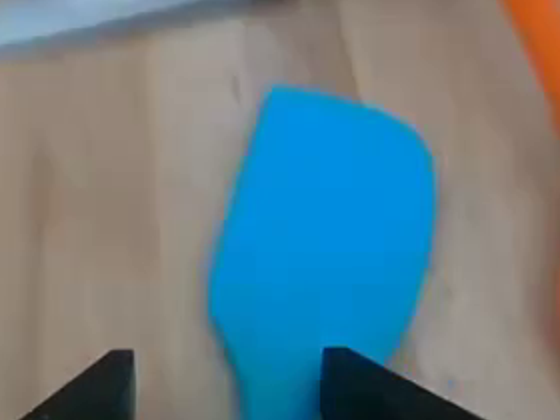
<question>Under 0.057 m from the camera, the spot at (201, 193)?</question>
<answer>Nope.</answer>
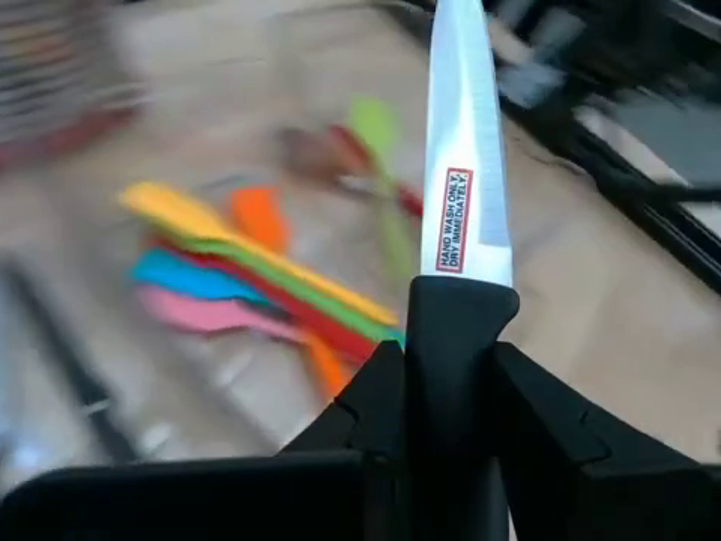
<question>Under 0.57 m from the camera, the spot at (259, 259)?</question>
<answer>Yep.</answer>
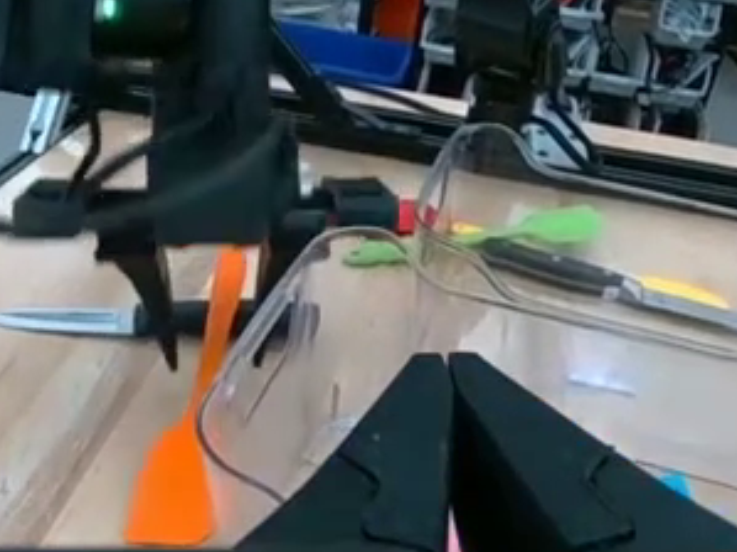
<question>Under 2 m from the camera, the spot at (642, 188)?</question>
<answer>Yep.</answer>
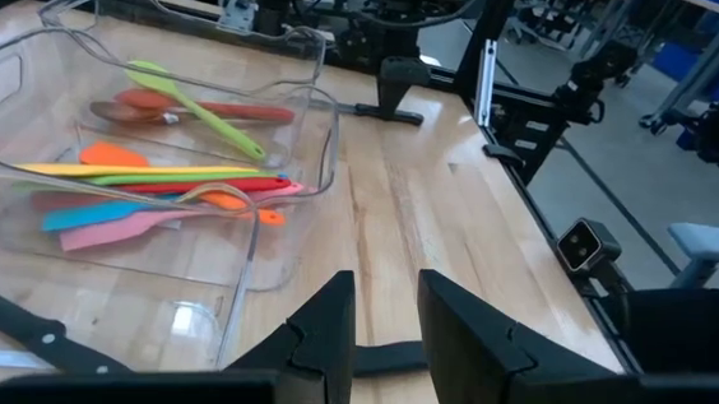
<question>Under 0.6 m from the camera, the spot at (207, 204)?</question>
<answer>Yep.</answer>
